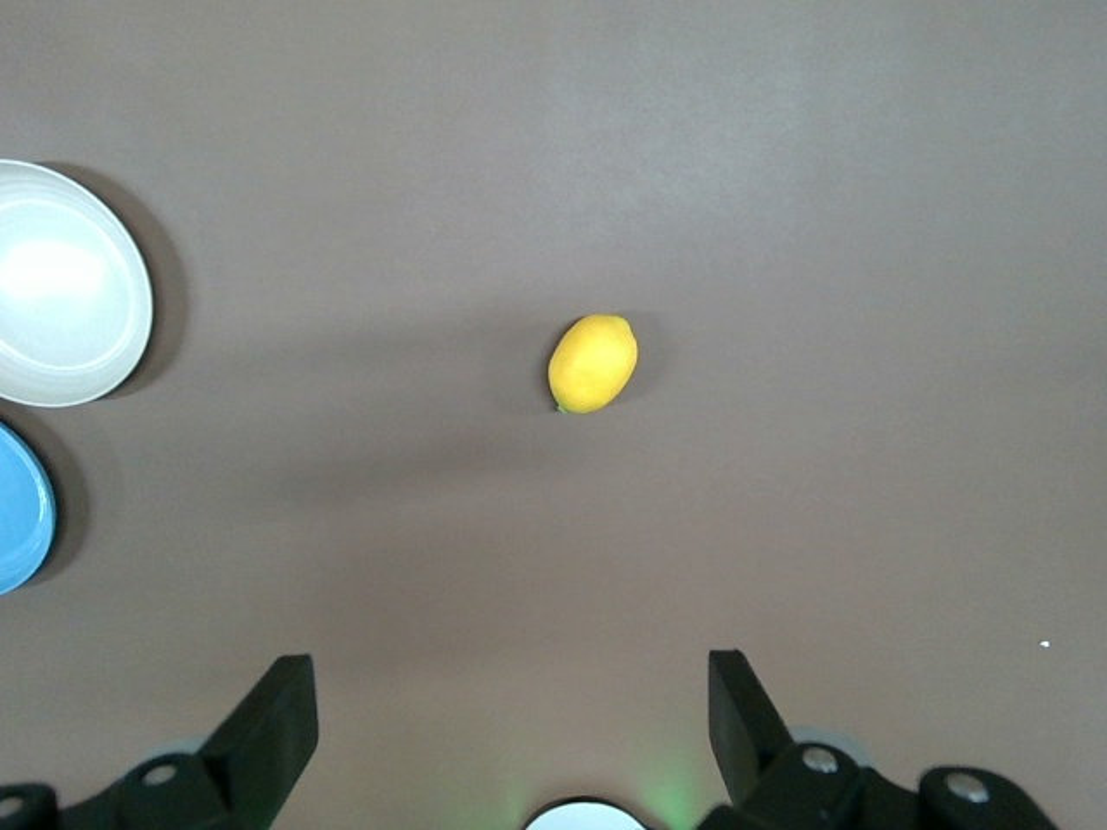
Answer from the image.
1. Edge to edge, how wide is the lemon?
My estimate is 7.0 centimeters.
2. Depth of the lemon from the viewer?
I'd estimate 52.3 centimeters.
